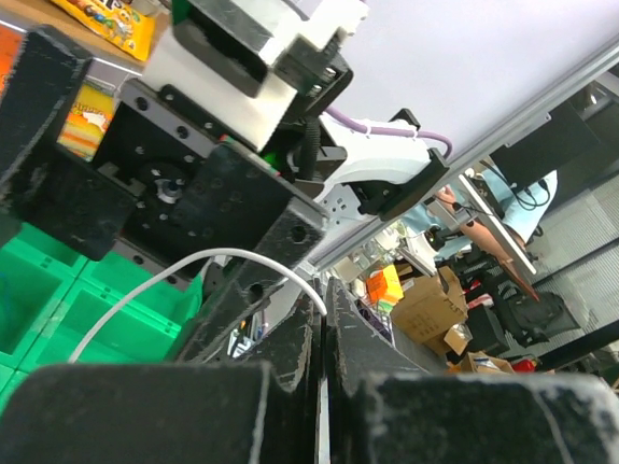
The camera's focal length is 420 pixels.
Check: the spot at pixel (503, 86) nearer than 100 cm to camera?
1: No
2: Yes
2: Yes
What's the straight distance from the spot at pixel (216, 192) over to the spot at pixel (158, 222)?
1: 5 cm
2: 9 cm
1: 5 cm
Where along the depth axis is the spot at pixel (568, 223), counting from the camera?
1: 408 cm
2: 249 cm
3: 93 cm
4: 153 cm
1: 408 cm
